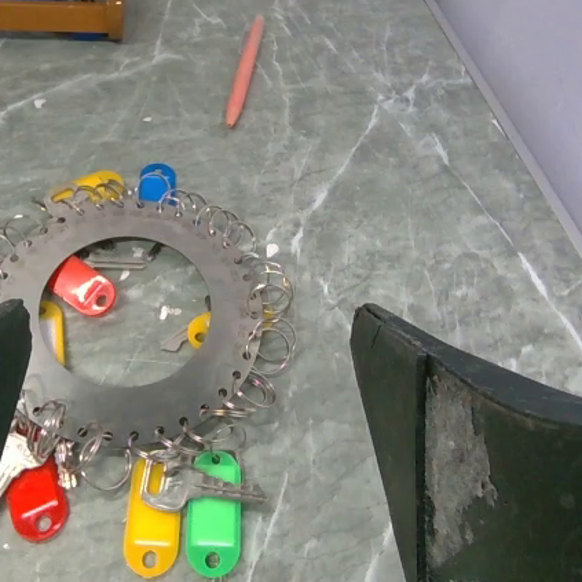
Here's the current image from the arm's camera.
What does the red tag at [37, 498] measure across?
Approximately 2.3 centimeters.
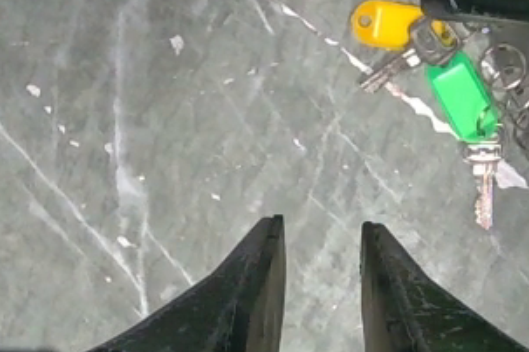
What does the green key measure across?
Approximately 2.3 centimeters.
